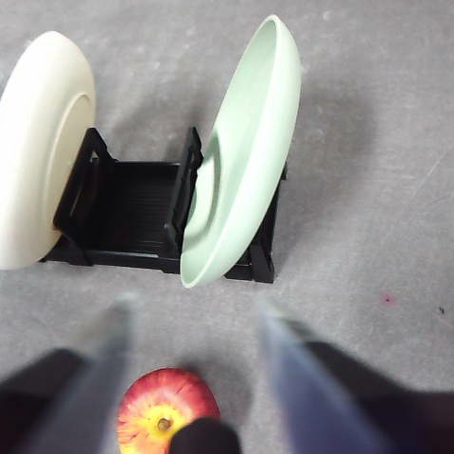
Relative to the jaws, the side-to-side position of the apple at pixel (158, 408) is 26 millimetres left.
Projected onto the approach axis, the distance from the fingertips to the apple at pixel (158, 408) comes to 108 millimetres.
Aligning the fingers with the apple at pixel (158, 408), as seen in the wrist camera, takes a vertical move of 146 millimetres down.
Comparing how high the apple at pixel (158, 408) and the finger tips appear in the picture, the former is lower.
